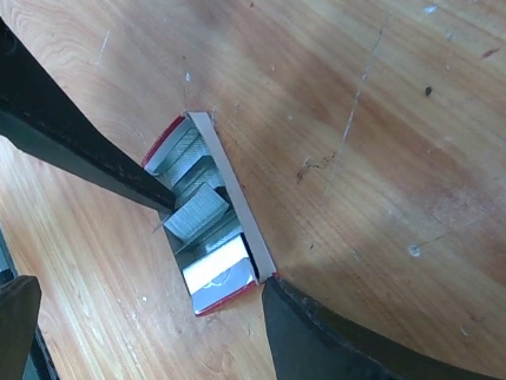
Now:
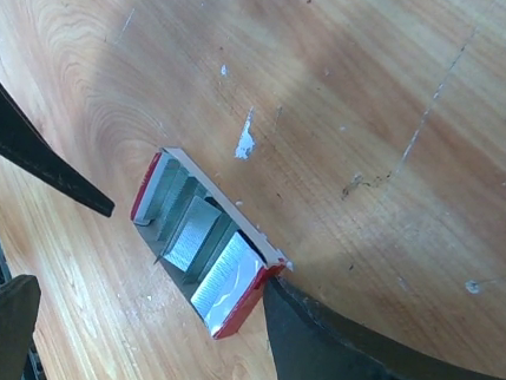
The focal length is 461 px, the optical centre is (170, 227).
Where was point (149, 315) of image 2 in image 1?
[146, 315]
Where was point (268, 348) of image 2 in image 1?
[249, 333]
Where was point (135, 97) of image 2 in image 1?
[116, 111]
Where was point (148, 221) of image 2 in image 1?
moved
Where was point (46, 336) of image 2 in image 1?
[60, 349]
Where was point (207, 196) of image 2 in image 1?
moved
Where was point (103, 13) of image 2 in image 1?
[83, 38]
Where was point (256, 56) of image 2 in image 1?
[213, 60]
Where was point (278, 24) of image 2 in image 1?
[229, 29]
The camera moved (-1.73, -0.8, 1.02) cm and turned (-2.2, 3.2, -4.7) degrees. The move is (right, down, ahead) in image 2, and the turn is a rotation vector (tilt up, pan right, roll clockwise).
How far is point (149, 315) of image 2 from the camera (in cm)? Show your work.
In image 1: (146, 315)
Lens distortion: small
Corrected for the turn = (146, 315) rotated by (2.2, -3.2, 4.7) degrees = (114, 294)
Parallax in x = 114 - 149 = -35 px
Pixels from centre = 114 - 170 = -56 px
Depth = (focal length * move right - pixels from centre * move ahead) / parallax = (461 * (-1.73) - (-56) * 1.02) / (-35) = (-797.53 - (-57.12)) / (-35) = -740.41 / (-35) = 21.2 cm
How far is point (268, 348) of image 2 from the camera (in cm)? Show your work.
In image 1: (249, 333)
Lens distortion: small
Corrected for the turn = (249, 333) rotated by (2.2, -3.2, 4.7) degrees = (214, 319)
Parallax in x = 214 - 268 = -54 px
Pixels from centre = 214 - 170 = 44 px
Depth = (focal length * move right - pixels from centre * move ahead) / parallax = (461 * (-1.73) - 44 * 1.02) / (-54) = (-797.53 - 44.88) / (-54) = -842.41 / (-54) = 15.6 cm
